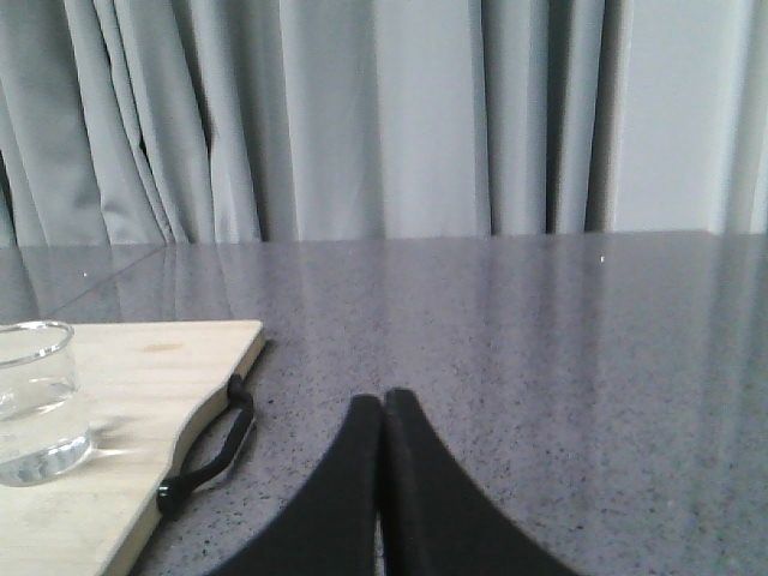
Could you tell me how far to the left or right the black handle at (174, 491) is from the fingers?
=> Left: 9.4cm.
how far ahead along the gripper direction is the black handle at (174, 491)
=> Around 11.6cm.
Homework: in the wrist camera image, how far above or below the gripper axis is the black handle at (174, 491)?
=> Down: 11.2cm.
